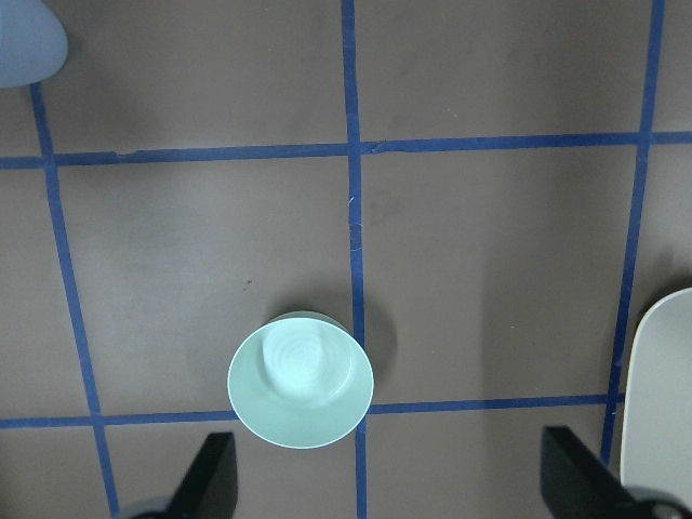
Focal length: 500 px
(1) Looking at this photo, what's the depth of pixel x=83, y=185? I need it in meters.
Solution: It's roughly 0.408 meters from the lens.
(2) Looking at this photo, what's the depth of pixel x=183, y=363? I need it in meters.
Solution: It's roughly 0.452 meters from the lens.
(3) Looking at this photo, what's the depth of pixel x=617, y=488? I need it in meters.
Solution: It's roughly 0.112 meters from the lens.
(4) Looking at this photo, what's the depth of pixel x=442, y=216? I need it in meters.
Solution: It's roughly 0.421 meters from the lens.
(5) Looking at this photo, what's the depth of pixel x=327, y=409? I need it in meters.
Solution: It's roughly 0.454 meters from the lens.
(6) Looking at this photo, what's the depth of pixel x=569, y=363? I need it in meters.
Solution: It's roughly 0.460 meters from the lens.
